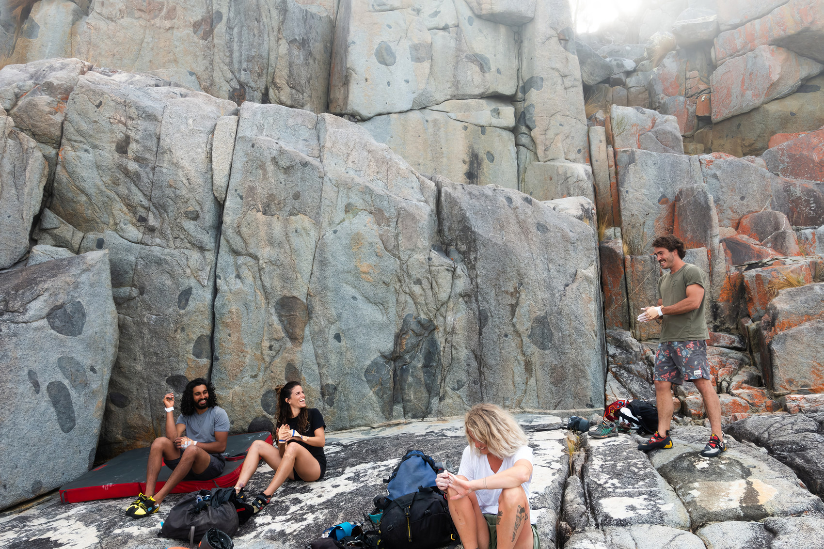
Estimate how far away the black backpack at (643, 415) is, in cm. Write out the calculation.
Edge pixels: (644, 400), (644, 432)
Actual size ≈ 28.3 cm
Apparent size = 432 − 400 = 32 px
Focal length ≈ 530 px
Depth = focal length × actual size / apparent size = 530 × 28.3 / 32 = 468.7 cm
